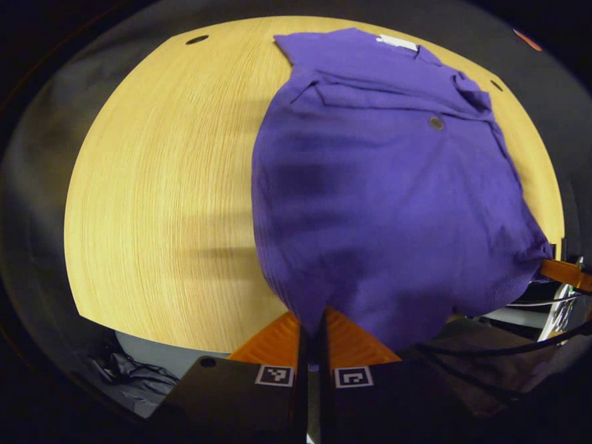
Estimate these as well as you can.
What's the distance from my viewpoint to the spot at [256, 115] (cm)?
22.3 centimeters
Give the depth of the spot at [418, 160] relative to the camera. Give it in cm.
21.1 centimeters
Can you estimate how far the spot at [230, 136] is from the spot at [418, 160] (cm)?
22.2 centimeters
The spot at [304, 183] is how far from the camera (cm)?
20.5 centimeters
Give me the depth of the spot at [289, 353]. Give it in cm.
8.5 centimeters
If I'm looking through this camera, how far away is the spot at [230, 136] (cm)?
21.9 centimeters
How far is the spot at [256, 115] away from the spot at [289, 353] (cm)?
26.2 centimeters
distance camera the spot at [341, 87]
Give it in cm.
21.5 centimeters
